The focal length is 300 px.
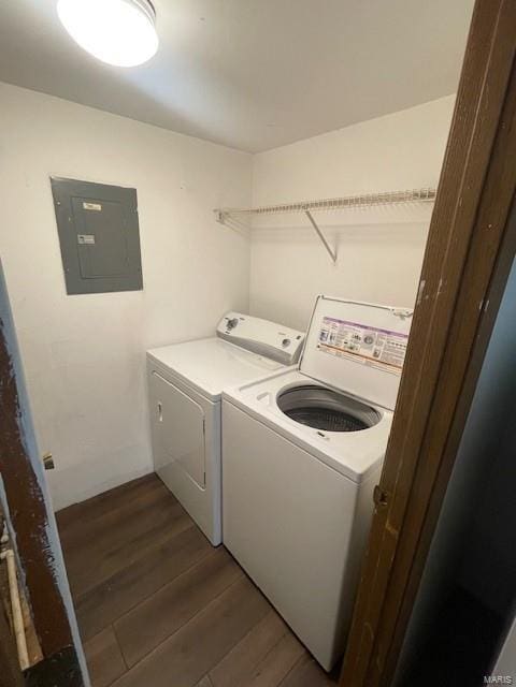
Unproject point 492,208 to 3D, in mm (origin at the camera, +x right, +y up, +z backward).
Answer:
(418, 240, -535)

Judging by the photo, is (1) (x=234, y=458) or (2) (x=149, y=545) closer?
(1) (x=234, y=458)

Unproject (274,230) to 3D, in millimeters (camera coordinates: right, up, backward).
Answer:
(126, 857, -2268)

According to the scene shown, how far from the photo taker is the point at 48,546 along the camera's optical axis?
46 cm

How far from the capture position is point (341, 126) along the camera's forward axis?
1.74 meters

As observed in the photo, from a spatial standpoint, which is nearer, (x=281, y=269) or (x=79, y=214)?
(x=79, y=214)

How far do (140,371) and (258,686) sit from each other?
1691 mm

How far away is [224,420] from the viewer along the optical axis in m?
1.51

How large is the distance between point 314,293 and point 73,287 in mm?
1499

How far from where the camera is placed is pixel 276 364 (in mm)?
1921

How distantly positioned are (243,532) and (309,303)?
4.83 feet

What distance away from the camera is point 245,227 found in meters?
2.41

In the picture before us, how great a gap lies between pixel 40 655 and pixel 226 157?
2507 mm

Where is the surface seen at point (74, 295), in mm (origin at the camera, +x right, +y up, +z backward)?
(-1059, 276, -1734)

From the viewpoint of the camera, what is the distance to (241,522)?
5.09 ft

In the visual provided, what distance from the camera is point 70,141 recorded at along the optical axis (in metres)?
1.57

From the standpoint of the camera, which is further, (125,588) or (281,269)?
(281,269)

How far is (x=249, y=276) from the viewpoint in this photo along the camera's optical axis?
2561 mm

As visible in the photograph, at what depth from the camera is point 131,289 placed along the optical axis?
6.34ft

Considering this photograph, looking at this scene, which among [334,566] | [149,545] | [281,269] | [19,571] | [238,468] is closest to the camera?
[19,571]

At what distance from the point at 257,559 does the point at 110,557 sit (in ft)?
2.84

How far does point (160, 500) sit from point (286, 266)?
6.23 ft

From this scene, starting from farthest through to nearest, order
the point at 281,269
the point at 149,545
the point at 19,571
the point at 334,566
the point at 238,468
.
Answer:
the point at 281,269 > the point at 149,545 > the point at 238,468 > the point at 334,566 > the point at 19,571
